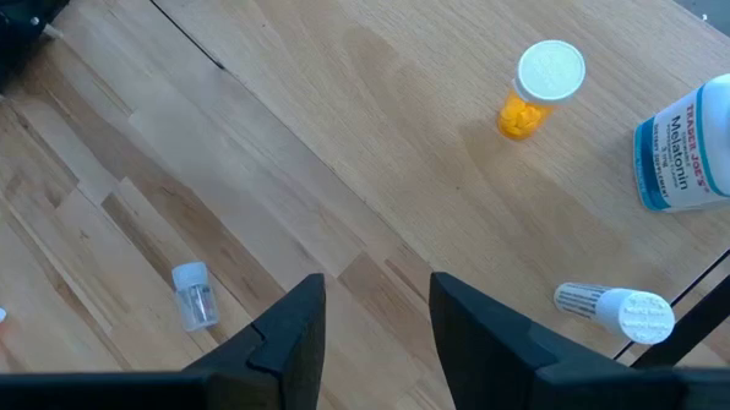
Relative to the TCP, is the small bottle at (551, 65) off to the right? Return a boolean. True
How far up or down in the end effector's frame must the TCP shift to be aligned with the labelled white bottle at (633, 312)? 2.3 cm down.
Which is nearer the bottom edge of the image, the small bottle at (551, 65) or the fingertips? The fingertips.
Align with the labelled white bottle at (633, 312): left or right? Right.
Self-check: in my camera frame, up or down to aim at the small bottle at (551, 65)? Up.
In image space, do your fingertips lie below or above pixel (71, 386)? Above.
